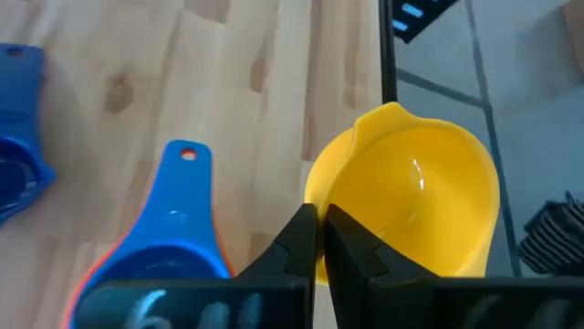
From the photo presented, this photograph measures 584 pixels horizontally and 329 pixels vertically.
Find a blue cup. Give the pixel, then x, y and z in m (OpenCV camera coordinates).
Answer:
(173, 239), at (-0.065, 0.039, 0.160)

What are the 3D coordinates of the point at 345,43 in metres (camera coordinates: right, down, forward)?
(0.059, -0.143, 0.340)

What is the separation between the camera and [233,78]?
0.27m

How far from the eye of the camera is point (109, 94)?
225 millimetres

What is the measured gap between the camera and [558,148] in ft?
6.95

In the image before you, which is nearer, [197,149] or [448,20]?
[197,149]

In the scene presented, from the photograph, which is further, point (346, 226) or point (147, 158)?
point (147, 158)

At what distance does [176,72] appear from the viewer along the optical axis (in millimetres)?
251

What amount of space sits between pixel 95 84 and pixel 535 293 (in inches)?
10.68

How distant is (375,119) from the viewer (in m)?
0.10

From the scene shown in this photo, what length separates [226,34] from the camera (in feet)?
0.92

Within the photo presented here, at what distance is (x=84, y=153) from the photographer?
20.7 cm

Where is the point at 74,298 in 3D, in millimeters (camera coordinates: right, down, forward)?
(-137, 82, 183)

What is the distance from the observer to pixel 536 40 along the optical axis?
2491 mm

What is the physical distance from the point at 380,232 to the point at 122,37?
0.25 m

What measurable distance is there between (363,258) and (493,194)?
3.52 inches

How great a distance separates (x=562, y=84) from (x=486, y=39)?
89.3 cm

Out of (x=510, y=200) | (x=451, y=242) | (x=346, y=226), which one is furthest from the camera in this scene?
(x=510, y=200)
